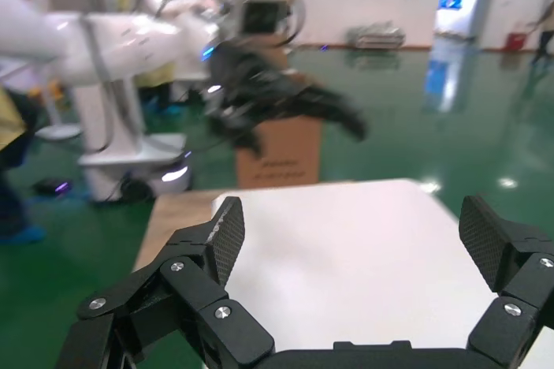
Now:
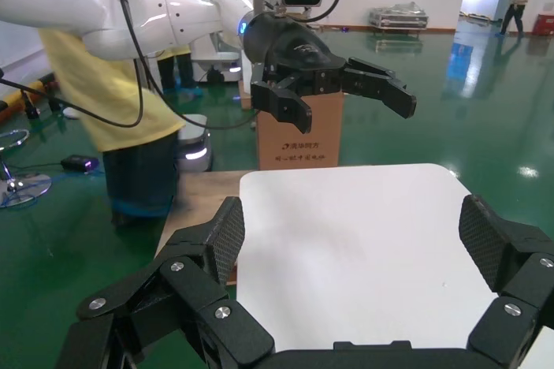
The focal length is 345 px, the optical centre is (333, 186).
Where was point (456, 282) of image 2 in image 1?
[433, 297]
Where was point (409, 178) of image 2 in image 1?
[386, 194]
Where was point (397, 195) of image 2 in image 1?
[375, 211]
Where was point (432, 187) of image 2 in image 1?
[409, 202]
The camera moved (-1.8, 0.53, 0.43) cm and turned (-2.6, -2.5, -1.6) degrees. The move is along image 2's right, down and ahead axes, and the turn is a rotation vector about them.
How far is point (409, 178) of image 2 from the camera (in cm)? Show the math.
Same point in image 1: (386, 194)
Lens distortion: small
Corrected for the turn = (386, 194) rotated by (2.6, 2.5, 1.6) degrees = (401, 180)
Shift in x = 401 - 409 = -8 px, too small to triangulate
Depth: about 91.2 cm
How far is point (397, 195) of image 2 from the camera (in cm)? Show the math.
Same point in image 1: (375, 211)
Lens distortion: small
Corrected for the turn = (375, 211) rotated by (2.6, 2.5, 1.6) degrees = (390, 197)
Shift in x = 390 - 397 = -7 px, too small to triangulate
Depth: about 85.5 cm
